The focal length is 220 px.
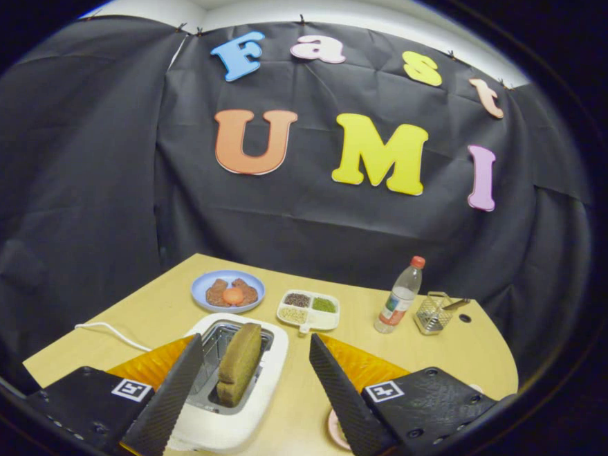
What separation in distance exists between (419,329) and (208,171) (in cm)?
95.1

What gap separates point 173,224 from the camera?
0.81m

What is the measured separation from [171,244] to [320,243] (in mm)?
628

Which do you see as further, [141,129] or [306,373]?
[141,129]

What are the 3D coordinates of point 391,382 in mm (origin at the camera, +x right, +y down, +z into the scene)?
(43, 75, 68)

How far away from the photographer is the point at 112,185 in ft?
1.72

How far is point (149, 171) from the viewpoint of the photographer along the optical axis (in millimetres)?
675

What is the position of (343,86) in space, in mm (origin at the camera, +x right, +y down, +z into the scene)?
(189, -643, 704)

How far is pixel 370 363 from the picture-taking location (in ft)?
0.31

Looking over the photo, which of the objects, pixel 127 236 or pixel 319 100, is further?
pixel 319 100

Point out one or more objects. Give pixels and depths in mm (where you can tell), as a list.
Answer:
- pale wooden table [439, 353]
- red cap [418, 262]: 452 mm
- blue round plate [204, 282]: 569 mm
- white cord [111, 329]
- white compartmented tray [332, 320]: 512 mm
- white rounded toaster [250, 420]

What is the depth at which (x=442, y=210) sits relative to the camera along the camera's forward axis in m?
0.77

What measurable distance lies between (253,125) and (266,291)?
0.69 meters

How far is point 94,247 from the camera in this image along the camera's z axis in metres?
0.48

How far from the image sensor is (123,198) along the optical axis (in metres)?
0.58

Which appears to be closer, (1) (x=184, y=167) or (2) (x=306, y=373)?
(2) (x=306, y=373)

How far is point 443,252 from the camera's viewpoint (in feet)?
2.66

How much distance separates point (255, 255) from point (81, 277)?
0.68 metres
